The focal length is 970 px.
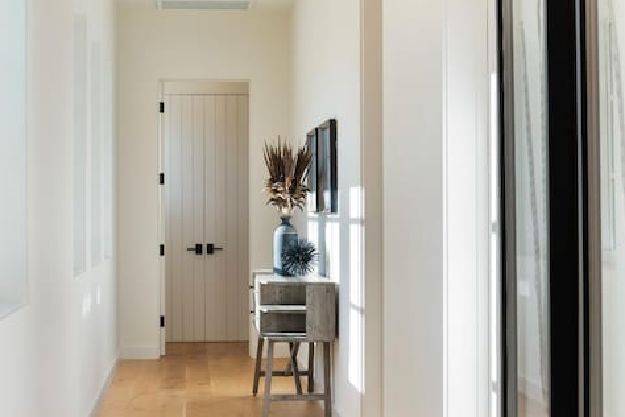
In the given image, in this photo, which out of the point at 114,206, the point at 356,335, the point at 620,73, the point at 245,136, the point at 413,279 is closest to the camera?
the point at 620,73

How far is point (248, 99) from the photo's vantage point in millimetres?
9545

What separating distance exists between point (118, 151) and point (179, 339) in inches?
84.9

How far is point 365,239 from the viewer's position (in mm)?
4921

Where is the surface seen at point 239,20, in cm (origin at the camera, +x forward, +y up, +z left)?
(869, 167, 65)

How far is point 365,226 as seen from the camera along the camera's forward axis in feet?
16.2

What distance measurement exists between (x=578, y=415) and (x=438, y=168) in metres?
1.74

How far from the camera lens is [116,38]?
838 centimetres

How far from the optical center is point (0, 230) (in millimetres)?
3693

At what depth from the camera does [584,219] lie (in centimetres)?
161

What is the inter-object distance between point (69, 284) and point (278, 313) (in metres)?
1.66

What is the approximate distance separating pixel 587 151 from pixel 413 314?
220 cm

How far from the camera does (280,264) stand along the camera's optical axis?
6.56 m

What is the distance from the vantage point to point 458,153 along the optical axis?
10.7ft

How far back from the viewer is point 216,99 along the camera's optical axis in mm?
9745

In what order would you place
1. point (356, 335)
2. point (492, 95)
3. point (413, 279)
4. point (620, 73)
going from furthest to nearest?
point (356, 335) > point (413, 279) > point (492, 95) > point (620, 73)

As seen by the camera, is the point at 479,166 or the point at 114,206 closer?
the point at 479,166

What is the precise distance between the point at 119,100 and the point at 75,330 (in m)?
3.67

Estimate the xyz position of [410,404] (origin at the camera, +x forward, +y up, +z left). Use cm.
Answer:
(379, -77, -38)

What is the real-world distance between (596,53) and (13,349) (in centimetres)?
242

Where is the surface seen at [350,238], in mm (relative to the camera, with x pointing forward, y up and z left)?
(5359, -164, -207)

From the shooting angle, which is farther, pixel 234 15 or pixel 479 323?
pixel 234 15

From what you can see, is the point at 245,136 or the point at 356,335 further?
the point at 245,136
